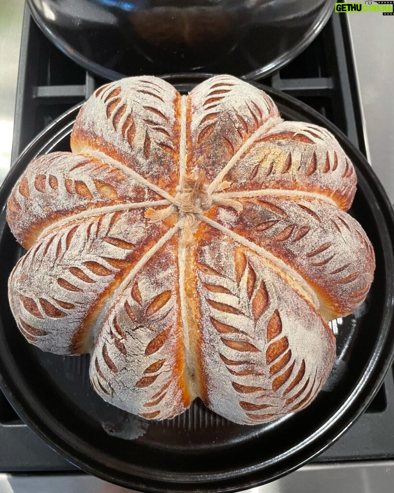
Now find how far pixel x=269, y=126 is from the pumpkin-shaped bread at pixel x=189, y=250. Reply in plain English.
Approximately 117 millimeters.
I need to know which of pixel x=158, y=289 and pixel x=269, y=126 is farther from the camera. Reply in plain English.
Pixel x=269, y=126 is further.
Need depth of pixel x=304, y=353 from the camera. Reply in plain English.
345 millimeters from the camera.
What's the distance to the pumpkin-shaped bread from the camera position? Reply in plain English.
The depth is 347 millimeters.
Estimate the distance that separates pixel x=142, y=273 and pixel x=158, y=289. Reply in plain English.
Somewhere around 15 millimeters.
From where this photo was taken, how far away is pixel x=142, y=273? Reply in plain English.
344 millimeters from the camera.
